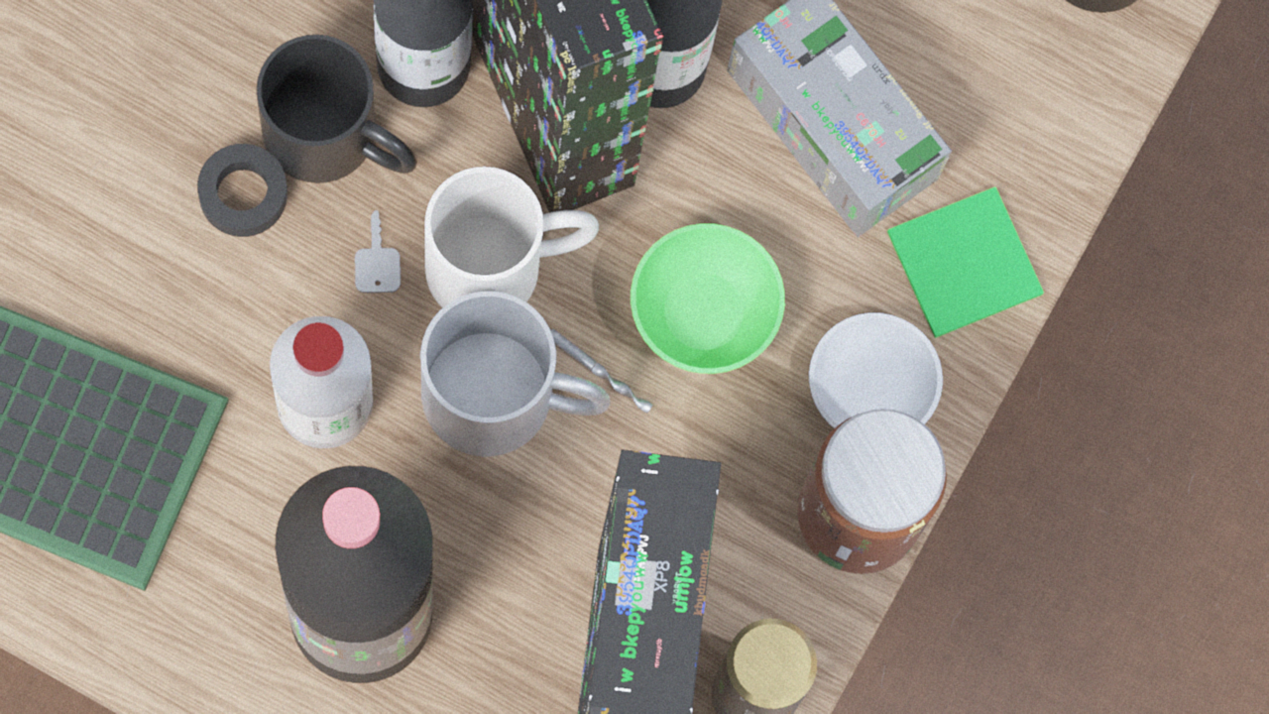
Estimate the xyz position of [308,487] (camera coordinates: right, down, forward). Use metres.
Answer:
(-0.181, 0.072, 2.112)

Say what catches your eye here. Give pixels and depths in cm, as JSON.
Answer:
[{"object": "jar", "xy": [871, 491], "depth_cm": 223.3}, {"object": "bowl", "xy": [874, 369], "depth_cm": 239.1}]

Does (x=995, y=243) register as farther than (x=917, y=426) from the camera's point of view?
Yes

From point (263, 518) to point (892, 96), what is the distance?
0.471 meters

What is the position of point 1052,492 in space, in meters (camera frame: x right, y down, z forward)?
(0.337, 0.109, 3.064)

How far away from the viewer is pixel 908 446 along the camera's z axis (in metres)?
2.240

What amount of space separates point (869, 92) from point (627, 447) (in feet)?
0.880

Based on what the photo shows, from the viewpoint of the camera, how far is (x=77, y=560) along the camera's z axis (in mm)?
2328

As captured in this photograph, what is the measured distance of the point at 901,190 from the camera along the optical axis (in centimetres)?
236.9

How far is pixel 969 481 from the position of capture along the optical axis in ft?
10.047

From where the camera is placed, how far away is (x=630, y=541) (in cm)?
206.0

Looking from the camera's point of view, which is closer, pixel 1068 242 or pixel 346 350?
pixel 346 350

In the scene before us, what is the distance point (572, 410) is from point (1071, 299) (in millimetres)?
853

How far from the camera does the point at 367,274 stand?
238.9 centimetres

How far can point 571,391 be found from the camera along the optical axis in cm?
229.7

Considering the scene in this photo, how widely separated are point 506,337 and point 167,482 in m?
0.230

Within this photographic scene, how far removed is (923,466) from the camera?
2.238m
